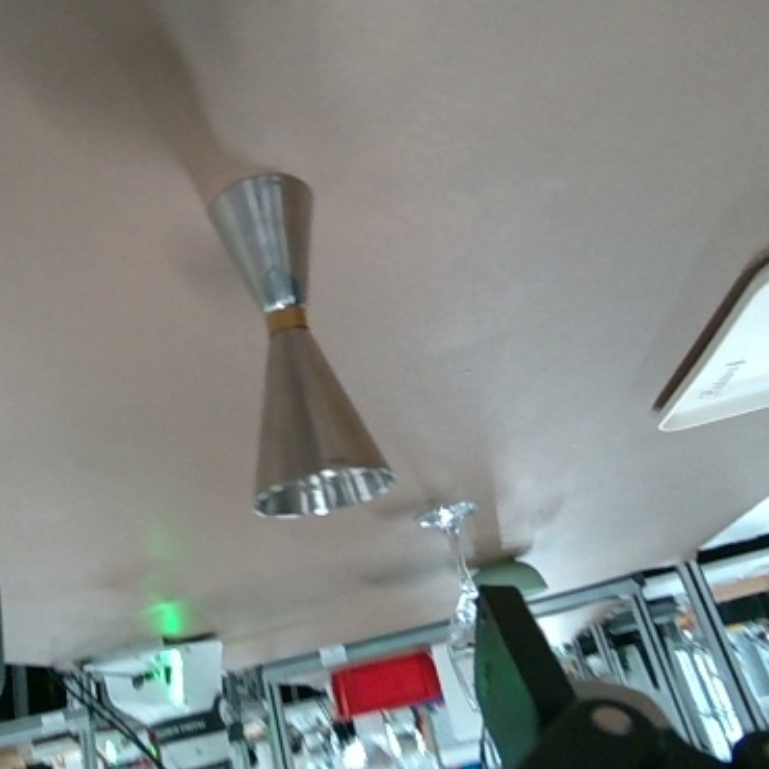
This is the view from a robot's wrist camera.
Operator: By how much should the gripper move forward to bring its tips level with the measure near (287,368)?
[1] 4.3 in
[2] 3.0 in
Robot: 1
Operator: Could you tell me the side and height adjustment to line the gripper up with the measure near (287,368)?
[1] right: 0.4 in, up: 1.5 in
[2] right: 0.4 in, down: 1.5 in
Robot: 1
